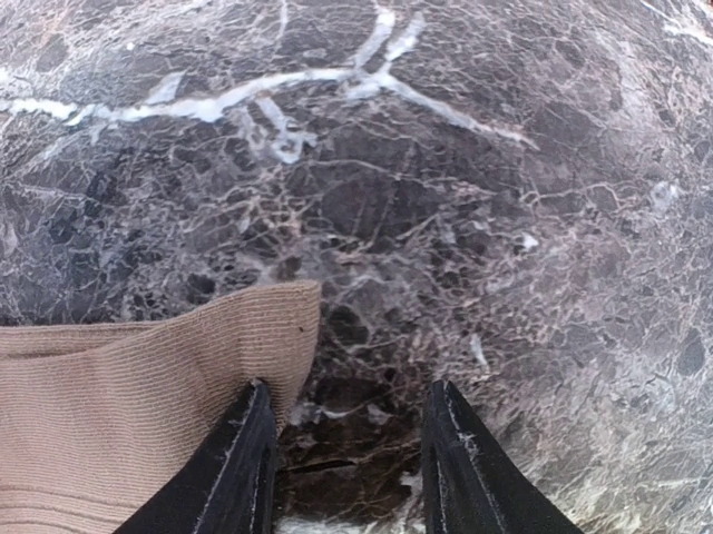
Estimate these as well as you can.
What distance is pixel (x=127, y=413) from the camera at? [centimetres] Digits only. 8.8
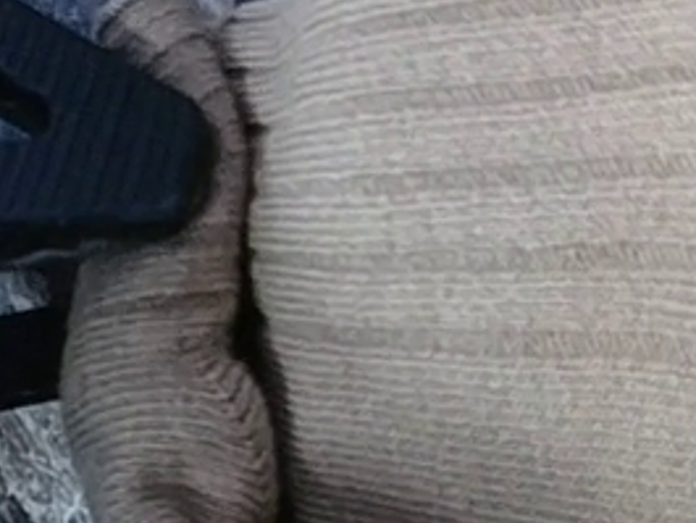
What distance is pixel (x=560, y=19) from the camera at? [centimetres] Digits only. 7.0
